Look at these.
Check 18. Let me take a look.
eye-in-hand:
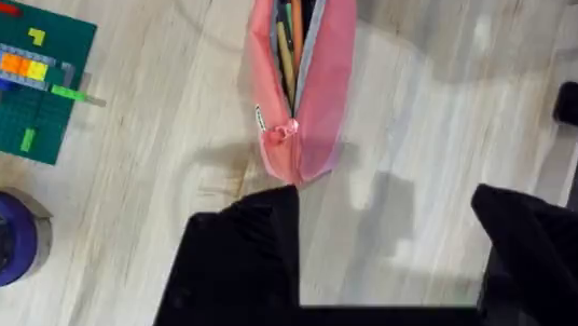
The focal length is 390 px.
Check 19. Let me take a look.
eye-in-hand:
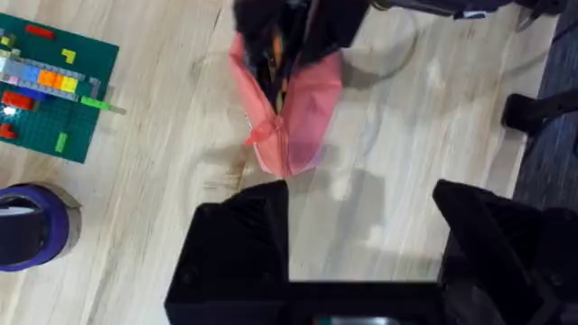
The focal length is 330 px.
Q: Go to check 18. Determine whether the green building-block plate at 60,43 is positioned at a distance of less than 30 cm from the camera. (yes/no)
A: no
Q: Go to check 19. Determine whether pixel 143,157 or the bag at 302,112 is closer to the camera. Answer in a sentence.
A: Out of pixel 143,157 and the bag at 302,112, closest to the camera is the bag at 302,112.
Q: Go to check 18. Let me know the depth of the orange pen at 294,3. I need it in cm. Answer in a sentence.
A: The orange pen at 294,3 sits 38.4 cm from the camera.
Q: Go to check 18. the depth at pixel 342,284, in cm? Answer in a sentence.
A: The depth of pixel 342,284 is 43.1 cm.
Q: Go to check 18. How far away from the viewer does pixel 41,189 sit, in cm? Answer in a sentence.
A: The camera sees pixel 41,189 at a depth of 43.2 cm.
